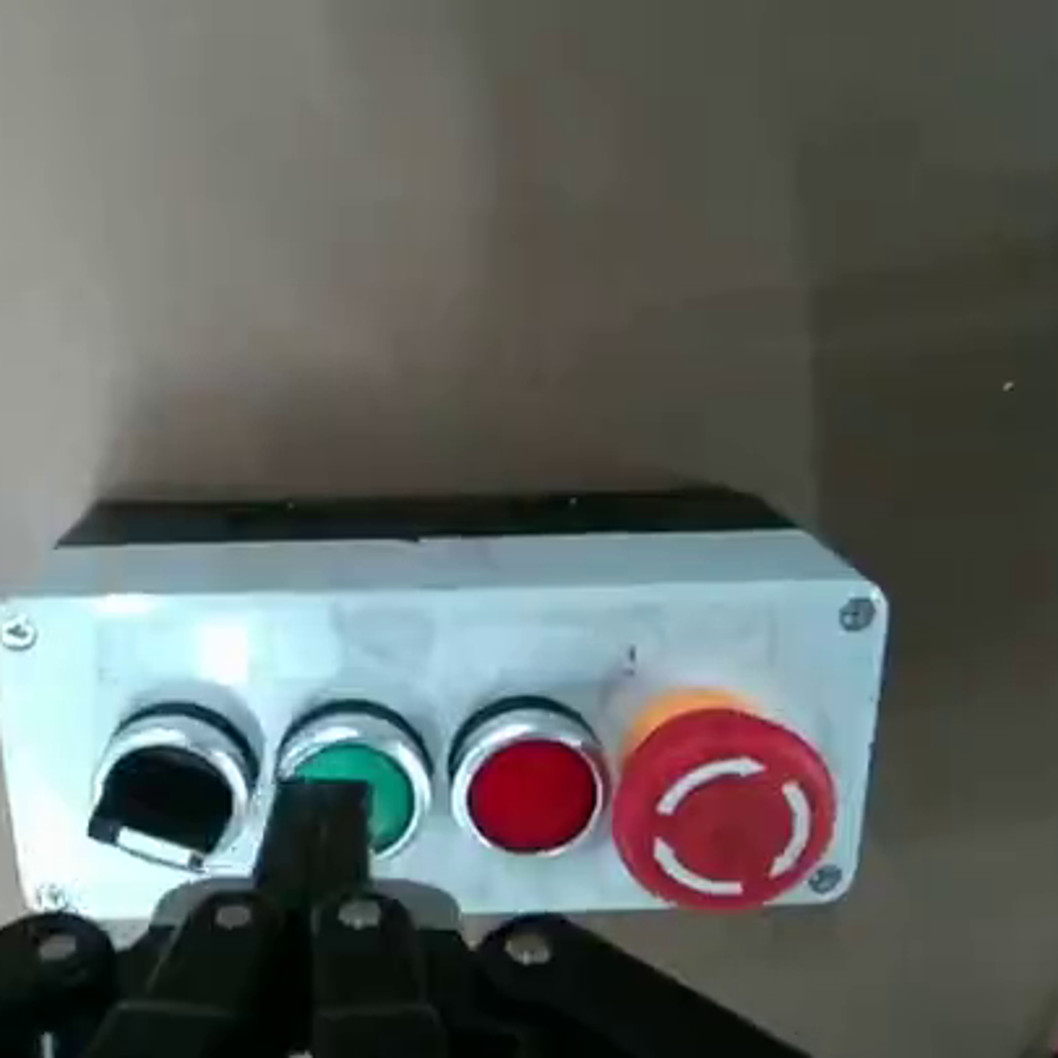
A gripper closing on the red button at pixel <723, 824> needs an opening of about 1.5 inches.
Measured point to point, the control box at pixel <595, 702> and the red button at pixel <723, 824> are 1.2 inches apart.
